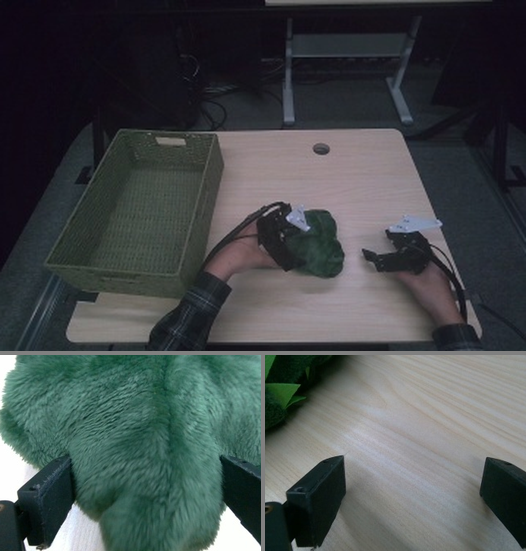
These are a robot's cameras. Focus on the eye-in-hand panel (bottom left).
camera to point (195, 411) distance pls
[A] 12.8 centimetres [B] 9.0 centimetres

B

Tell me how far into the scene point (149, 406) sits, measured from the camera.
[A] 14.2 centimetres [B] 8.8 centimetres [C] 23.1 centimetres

B

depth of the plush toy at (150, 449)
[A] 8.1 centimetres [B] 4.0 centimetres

A

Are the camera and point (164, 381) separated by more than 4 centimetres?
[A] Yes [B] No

A

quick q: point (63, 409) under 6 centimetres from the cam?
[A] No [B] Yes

A

